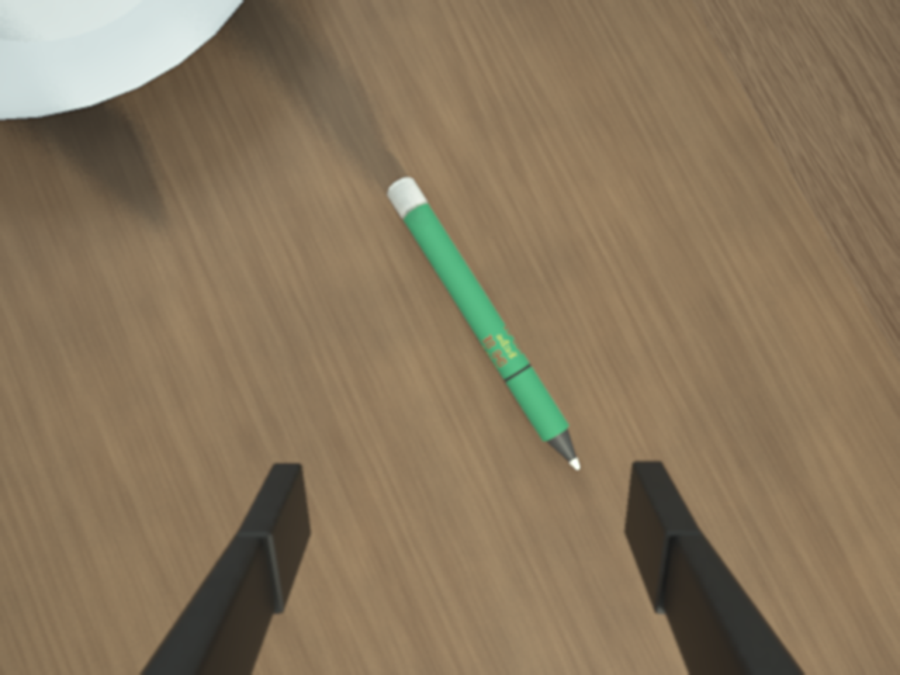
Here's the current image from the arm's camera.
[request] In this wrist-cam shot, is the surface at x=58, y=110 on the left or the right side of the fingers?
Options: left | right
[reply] left
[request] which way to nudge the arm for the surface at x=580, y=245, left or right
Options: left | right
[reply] right
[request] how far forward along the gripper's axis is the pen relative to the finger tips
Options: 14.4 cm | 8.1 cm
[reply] 8.1 cm
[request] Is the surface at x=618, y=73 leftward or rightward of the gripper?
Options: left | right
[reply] right
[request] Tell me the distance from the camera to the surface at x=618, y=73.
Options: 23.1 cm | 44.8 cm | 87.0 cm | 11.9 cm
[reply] 23.1 cm
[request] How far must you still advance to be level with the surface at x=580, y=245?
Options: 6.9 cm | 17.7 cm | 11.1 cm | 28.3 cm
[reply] 11.1 cm
